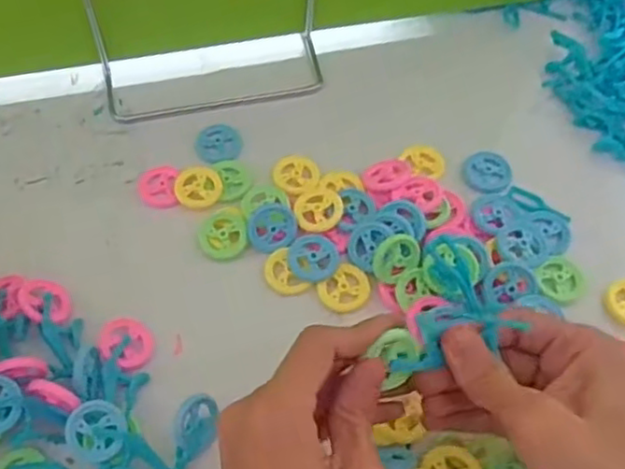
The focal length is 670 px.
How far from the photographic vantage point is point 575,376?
0.295 metres

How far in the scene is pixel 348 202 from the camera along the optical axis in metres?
0.416

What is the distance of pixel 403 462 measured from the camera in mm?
338

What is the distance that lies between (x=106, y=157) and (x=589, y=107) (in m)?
0.319

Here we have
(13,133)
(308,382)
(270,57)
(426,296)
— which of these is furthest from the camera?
(270,57)

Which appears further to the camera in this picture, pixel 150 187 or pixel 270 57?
pixel 270 57

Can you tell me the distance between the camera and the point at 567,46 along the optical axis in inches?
19.34

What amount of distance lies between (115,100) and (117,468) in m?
0.255

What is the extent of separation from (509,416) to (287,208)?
182mm

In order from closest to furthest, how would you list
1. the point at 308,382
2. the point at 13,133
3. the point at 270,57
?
the point at 308,382 < the point at 13,133 < the point at 270,57

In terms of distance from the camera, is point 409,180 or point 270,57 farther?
point 270,57

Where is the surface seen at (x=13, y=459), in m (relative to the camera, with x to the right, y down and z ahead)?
(-0.155, 0.116, 0.325)

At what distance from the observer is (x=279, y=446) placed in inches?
9.90

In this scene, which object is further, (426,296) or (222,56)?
(222,56)

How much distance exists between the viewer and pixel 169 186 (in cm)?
41.7

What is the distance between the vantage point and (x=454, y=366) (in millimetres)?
299

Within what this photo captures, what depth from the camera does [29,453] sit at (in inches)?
12.84

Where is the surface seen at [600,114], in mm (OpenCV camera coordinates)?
(183, -77, 465)

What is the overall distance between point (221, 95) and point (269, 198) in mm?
107

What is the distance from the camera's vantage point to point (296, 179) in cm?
42.8

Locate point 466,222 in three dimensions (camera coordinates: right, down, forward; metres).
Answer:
(0.090, -0.006, 0.415)

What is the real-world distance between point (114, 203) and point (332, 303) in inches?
5.99

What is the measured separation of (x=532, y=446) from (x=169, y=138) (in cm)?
28.9
